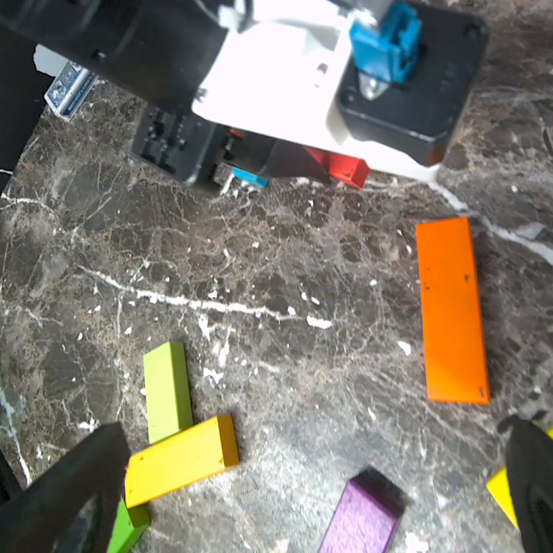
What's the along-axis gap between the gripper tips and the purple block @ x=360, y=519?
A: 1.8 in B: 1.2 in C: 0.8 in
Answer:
A
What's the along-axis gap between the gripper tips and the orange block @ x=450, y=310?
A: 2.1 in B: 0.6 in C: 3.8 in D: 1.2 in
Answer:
C
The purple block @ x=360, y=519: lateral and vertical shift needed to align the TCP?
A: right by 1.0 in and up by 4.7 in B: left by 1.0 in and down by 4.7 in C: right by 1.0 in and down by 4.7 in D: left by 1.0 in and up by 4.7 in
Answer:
C
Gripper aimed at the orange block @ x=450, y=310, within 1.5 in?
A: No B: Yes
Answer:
A
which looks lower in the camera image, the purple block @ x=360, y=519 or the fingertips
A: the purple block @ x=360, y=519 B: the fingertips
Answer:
A
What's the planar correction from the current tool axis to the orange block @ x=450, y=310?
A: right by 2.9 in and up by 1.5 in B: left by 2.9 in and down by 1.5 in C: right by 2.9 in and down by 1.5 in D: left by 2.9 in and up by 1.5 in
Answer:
C
